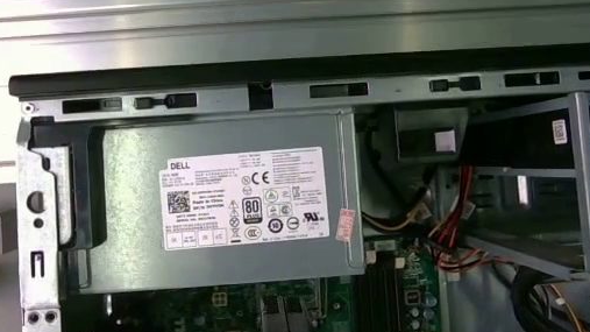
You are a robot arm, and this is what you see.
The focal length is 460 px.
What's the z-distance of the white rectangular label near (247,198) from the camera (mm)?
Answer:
216 mm
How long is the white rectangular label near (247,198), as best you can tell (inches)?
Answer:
3 in
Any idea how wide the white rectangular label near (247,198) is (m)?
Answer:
0.04 m
